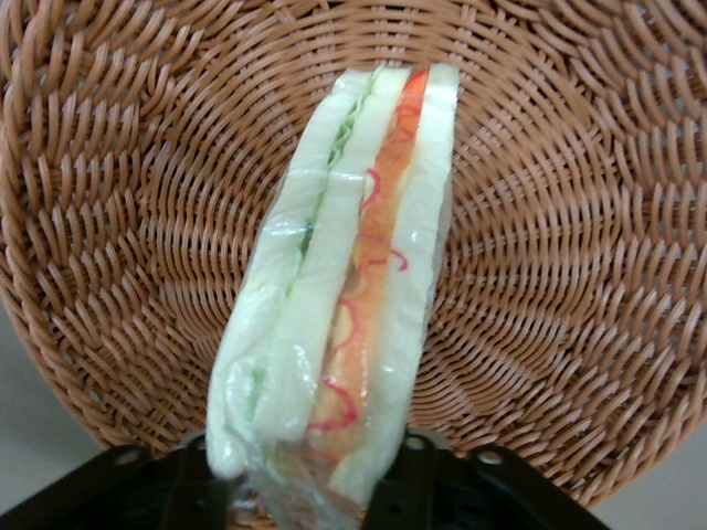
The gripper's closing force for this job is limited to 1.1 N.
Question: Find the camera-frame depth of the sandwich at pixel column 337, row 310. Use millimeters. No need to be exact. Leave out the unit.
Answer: 111

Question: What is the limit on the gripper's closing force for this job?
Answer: The closing force is limited to 1.1 N.

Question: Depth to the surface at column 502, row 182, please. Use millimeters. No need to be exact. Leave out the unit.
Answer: 182

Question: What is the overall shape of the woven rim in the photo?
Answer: The woven rim is rounded.

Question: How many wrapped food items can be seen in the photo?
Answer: There is one wrapped food item.

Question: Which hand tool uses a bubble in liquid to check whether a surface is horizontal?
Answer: A spirit level

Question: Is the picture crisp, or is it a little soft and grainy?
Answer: A little soft and grainy

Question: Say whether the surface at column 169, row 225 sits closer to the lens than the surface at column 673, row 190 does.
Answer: No.

